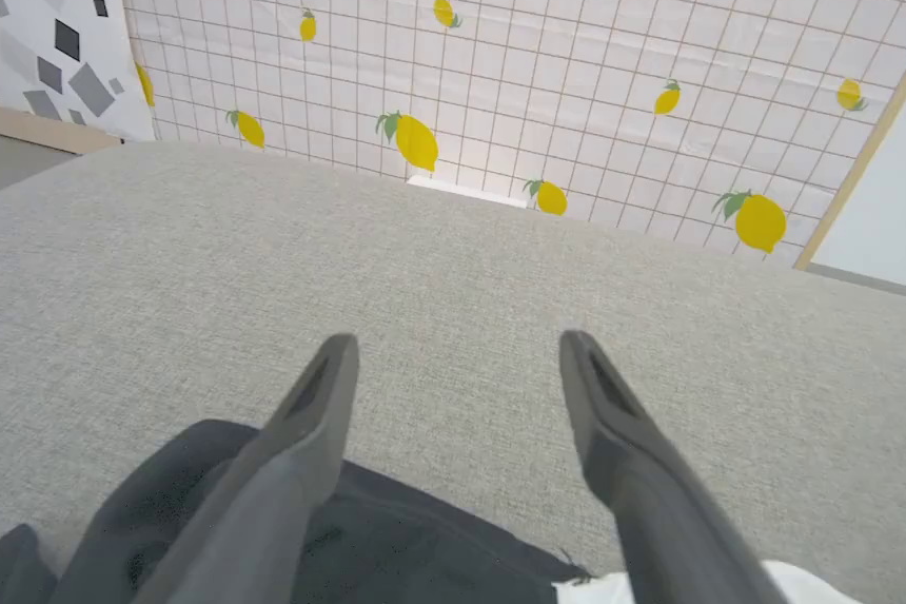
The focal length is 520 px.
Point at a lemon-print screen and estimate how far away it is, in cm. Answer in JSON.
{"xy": [505, 56], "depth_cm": 77.7}
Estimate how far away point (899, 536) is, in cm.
19.6
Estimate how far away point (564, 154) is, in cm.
83.4
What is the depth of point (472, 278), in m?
0.309
